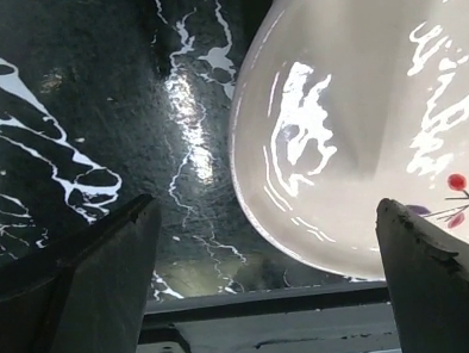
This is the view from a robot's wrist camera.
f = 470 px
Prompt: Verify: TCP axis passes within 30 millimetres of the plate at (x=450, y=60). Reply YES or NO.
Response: NO

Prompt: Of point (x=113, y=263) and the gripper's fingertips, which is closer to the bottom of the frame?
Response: point (x=113, y=263)

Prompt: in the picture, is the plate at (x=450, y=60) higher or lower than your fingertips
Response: higher

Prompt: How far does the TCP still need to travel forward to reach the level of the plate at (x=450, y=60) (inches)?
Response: 0.6 inches

